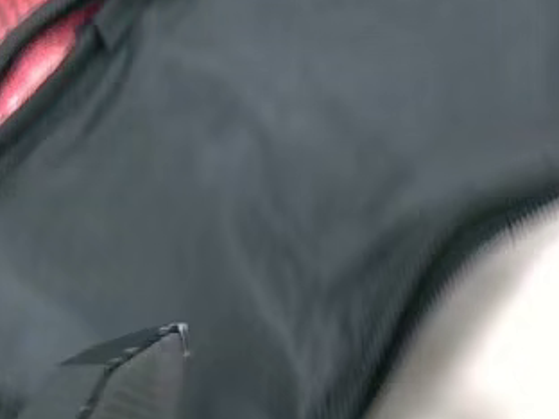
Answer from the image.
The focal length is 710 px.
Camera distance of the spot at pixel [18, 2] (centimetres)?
It's about 23.8 centimetres away.
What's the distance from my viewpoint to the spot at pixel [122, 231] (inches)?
The depth is 7.9 inches.
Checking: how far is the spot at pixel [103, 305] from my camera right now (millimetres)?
The depth is 187 millimetres.
